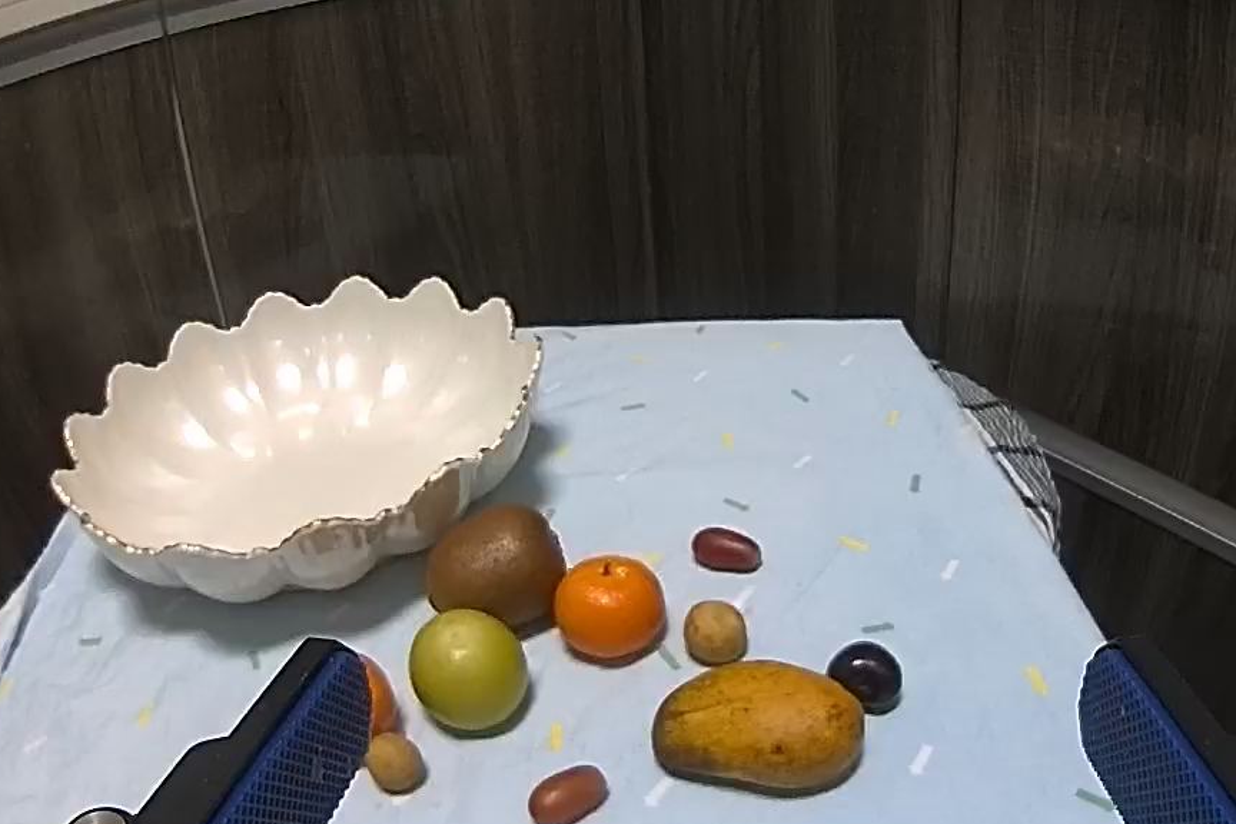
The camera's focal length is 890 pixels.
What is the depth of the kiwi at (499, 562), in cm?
39.1
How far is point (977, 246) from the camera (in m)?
0.595
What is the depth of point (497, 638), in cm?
32.6
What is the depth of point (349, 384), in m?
0.549
